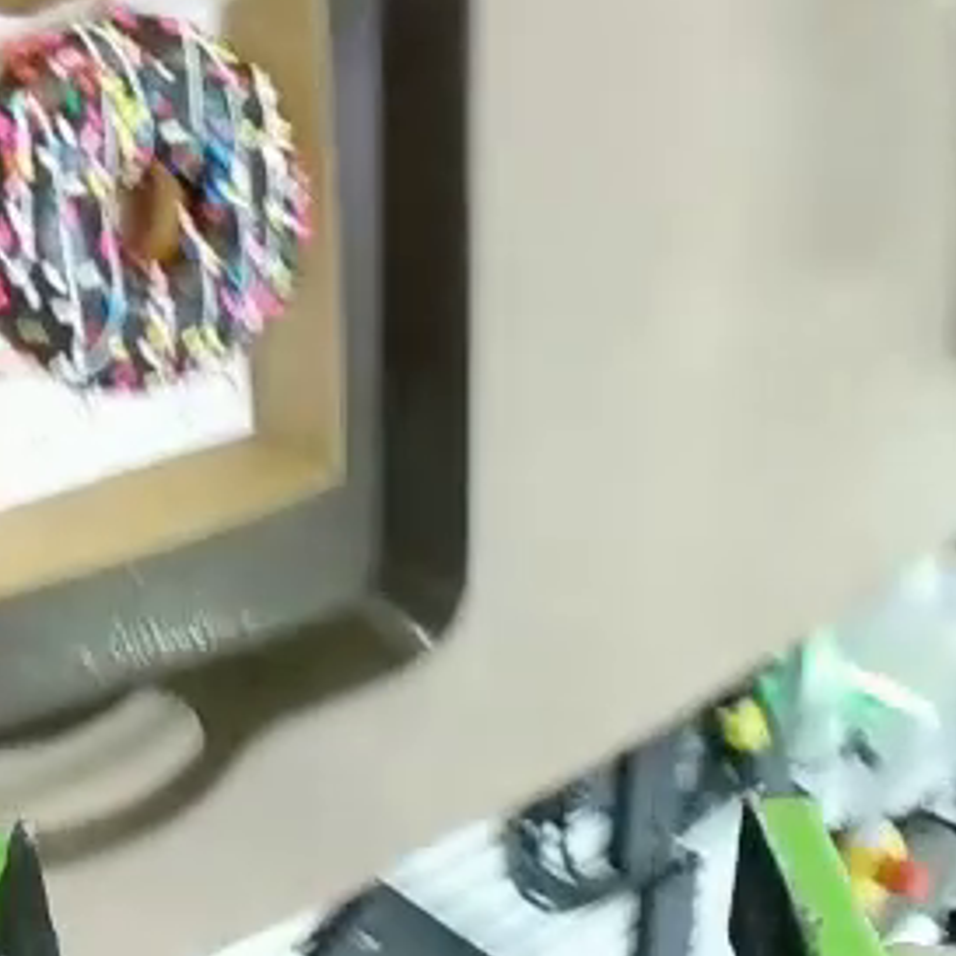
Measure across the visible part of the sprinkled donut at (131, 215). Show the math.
Physical span ≈ 8.7 cm
Opposite edges: (66, 25), (183, 374)
Apparent span = √((183 − 66)² + (374 − 25)²) = 368 px
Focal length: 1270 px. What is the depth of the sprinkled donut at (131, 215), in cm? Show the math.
Depth = focal length × physical span ÷ apparent span = 1270 × 8.7 ÷ 368 = 30.0 cm
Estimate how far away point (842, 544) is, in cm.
65.4
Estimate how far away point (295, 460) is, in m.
0.361
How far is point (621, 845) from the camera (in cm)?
84.3
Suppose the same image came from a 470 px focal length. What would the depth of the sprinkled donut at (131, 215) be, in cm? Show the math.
Depth = focal length × physical span ÷ apparent span = 470 × 8.7 ÷ 368 = 11.1 cm
